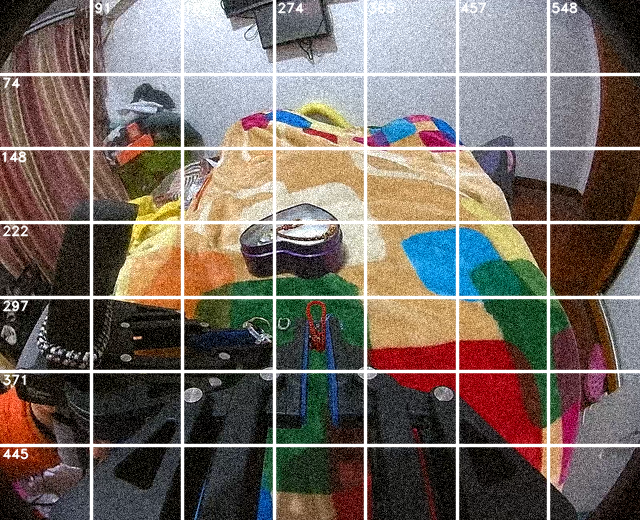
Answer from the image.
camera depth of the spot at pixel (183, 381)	10.3 cm
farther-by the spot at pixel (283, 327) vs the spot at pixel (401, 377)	4.8 cm
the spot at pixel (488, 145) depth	100.5 cm
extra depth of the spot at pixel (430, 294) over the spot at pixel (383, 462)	13.9 cm
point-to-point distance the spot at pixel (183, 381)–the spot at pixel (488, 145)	157.0 cm
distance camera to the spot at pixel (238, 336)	17.4 cm
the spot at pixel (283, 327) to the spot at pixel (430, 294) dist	11.9 cm
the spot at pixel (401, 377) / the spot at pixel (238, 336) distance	11.8 cm
